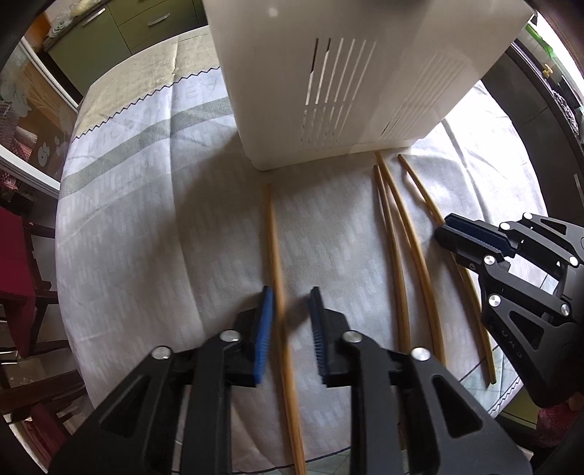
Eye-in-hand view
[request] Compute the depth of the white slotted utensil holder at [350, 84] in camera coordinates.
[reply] 7.4cm
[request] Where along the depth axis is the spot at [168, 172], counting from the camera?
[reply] 14.0cm
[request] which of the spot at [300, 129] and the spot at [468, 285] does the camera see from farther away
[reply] the spot at [468, 285]
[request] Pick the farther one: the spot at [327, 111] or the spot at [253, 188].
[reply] the spot at [253, 188]
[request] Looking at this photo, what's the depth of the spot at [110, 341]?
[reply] 11.6cm
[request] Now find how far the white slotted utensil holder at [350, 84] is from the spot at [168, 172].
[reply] 13.2cm
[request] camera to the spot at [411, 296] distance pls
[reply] 13.1cm
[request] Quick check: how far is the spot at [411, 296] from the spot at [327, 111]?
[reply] 12.3cm
